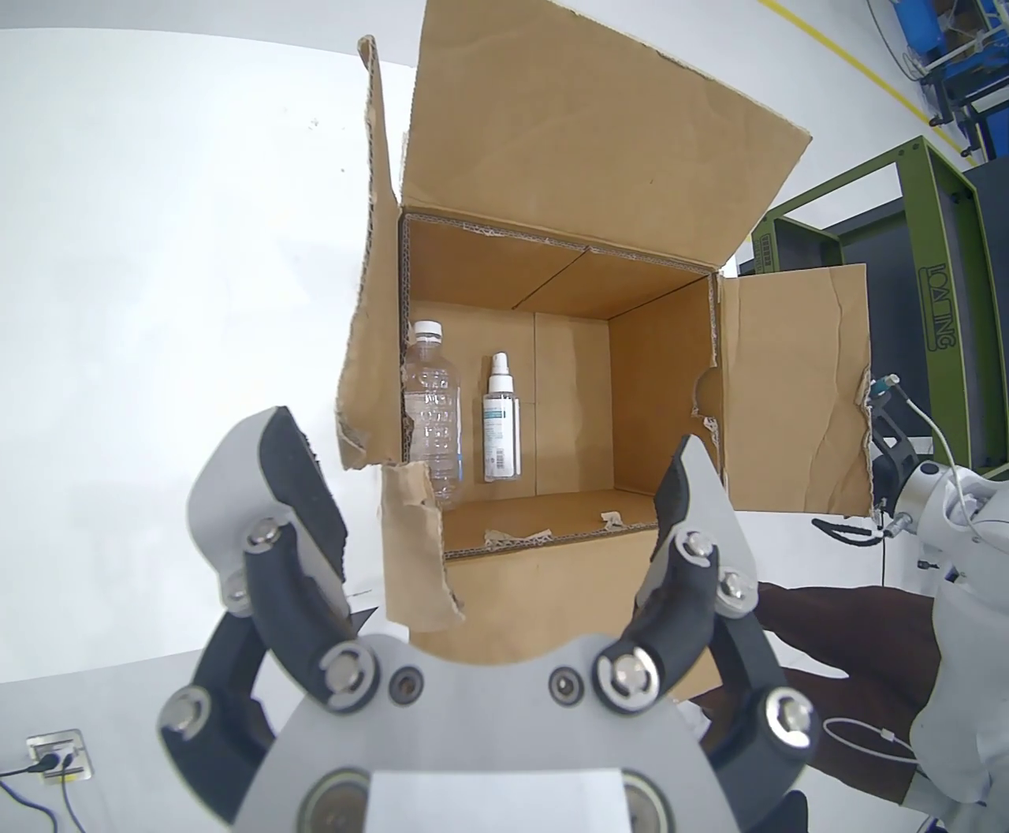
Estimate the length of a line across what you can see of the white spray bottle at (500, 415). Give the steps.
Real size ≈ 13.9 cm
Edges: (499, 352), (502, 480)
Size in the image = √((502 − 499)² + (480 − 352)²) = 128 px
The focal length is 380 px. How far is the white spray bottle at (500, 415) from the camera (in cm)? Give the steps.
Depth = focal length × real size ÷ size in the image = 380 × 13.9 ÷ 128 = 41.3 cm
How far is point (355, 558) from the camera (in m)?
0.377
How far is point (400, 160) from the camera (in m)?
0.403
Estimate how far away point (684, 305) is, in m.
0.386
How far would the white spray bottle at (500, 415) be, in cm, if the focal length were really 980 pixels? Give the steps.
Depth = focal length × real size ÷ size in the image = 980 × 13.9 ÷ 128 = 106.4 cm
